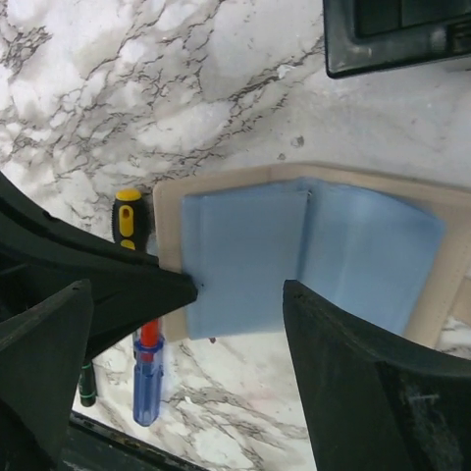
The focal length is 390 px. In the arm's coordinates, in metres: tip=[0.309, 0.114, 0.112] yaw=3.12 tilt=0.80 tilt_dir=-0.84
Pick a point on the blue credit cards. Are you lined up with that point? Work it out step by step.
Blue credit cards: at (247, 259)
Going straight down, the gripper lands at: (255, 246)
Offset right in the picture ≈ -0.004 m
Offset up in the picture ≈ -0.008 m
Picture right, in the arm's axes = (cos(yaw), sin(yaw)) = (cos(3.12), sin(3.12)) = (-1.000, 0.022)
Picture up, in the arm's axes = (-sin(yaw), cos(yaw)) = (-0.022, -1.000)
Move = offset right × picture right + offset up × picture up = -0.004 × (-1.000, 0.022) + (-0.008) × (-0.022, -1.000) = (0.004, 0.008) m
Target = tip + move = (0.309, 0.114) + (0.004, 0.008) = (0.313, 0.122) m
Distance to move = √(0.004² + 0.008²) = 0.009 m
Lined up (within 0.02 m)? 0.009 < 0.02, so yes
